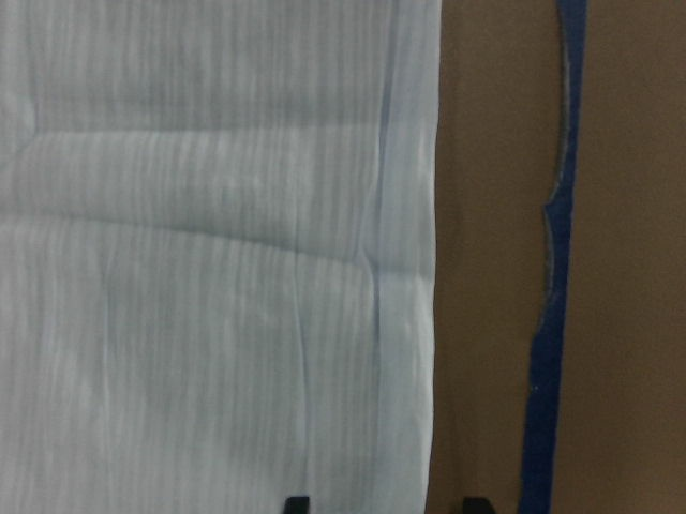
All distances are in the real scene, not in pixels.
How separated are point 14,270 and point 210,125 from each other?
7.7cm

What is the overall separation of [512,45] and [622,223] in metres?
0.065

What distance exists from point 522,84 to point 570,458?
118 millimetres

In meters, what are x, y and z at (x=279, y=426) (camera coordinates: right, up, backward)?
(-0.020, -0.054, -0.155)

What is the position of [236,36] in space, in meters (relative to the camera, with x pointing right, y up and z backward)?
(-0.034, 0.069, -0.156)

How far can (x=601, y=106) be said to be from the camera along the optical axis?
0.155 meters

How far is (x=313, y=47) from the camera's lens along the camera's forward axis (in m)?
0.155

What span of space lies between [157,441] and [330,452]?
0.055 m

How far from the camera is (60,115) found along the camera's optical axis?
157mm

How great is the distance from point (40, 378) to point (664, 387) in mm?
196

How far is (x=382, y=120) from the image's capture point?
15.4cm

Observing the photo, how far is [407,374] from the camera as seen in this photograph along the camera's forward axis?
154mm

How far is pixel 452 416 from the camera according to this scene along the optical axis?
155 millimetres

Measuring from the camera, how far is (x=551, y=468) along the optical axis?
15.4cm

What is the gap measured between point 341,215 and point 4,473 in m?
0.135

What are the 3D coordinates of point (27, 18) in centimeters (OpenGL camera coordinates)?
(-10.1, 7.5, -15.7)

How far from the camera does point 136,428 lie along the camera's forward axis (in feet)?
0.511

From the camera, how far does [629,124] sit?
0.155 meters
